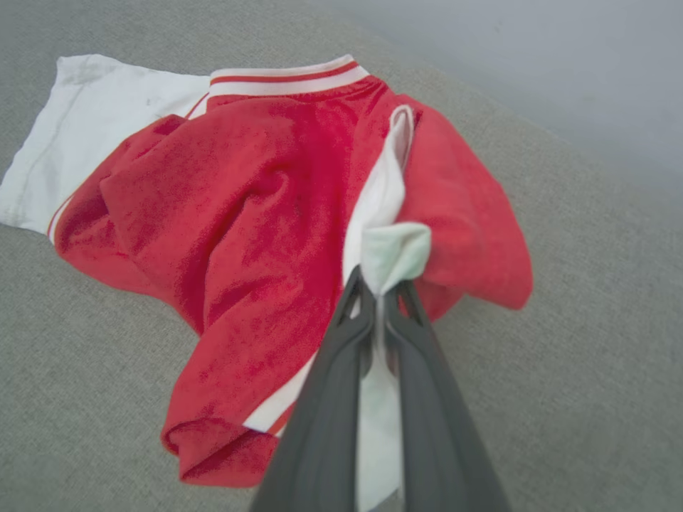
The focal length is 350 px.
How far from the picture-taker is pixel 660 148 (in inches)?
13.47

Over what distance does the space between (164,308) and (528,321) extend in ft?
0.683

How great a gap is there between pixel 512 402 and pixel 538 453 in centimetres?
2.8

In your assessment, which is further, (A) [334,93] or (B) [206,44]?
(B) [206,44]

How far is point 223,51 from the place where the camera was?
27.7 cm

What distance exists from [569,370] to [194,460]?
0.192 meters

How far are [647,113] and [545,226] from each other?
0.843ft

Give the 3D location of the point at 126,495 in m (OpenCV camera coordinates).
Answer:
(-0.107, 0.120, 0.178)

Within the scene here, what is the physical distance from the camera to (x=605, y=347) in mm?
185

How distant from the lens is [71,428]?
190 mm

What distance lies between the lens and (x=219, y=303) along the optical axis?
0.530 feet

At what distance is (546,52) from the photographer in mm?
348

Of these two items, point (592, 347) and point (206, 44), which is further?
point (206, 44)

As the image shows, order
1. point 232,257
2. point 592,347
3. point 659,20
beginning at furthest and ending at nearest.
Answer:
1. point 659,20
2. point 592,347
3. point 232,257

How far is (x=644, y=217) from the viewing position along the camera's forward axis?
0.220m

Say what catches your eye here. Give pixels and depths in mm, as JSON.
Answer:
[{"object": "garment", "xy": [243, 212], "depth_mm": 168}]

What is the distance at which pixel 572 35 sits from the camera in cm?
31.8

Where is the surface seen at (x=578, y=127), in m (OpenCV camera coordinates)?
(0.287, -0.157, 0.389)
